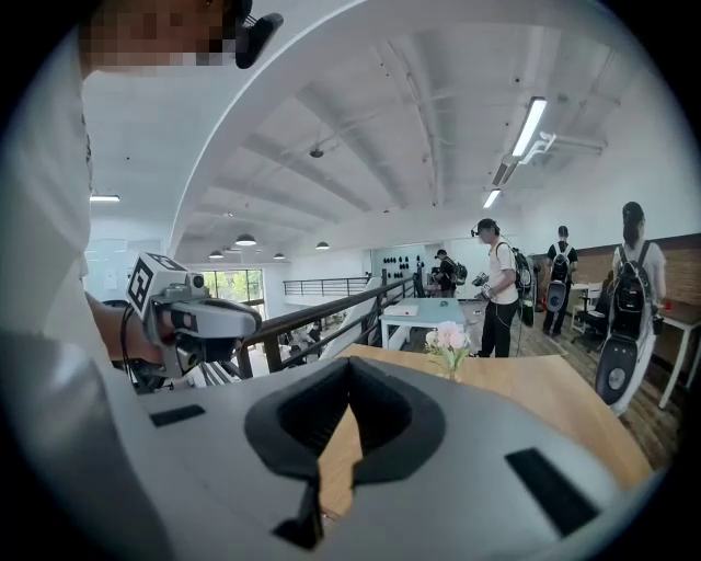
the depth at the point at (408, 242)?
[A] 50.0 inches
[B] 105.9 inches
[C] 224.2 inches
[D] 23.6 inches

C

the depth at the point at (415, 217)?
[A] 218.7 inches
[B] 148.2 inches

A

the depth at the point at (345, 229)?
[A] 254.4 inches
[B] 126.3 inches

A

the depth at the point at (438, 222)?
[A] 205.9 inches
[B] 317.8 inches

A

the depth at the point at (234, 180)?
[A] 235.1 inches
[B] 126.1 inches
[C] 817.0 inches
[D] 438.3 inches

B

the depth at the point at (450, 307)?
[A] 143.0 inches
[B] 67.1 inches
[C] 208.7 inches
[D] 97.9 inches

B

